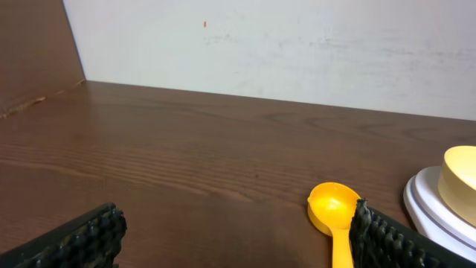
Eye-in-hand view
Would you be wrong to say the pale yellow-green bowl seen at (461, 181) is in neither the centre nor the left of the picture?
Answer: no
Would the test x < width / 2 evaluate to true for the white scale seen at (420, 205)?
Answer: no
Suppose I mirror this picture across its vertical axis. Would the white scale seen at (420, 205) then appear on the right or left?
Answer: left
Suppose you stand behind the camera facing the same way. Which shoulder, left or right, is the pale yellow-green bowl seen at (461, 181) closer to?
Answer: right
